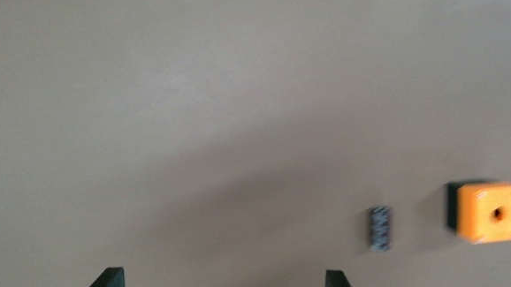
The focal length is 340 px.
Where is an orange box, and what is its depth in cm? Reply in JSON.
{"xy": [488, 210], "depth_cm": 49.1}
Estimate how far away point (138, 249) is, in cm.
49.4
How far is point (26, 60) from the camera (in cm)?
44.6
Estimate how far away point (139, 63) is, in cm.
46.5
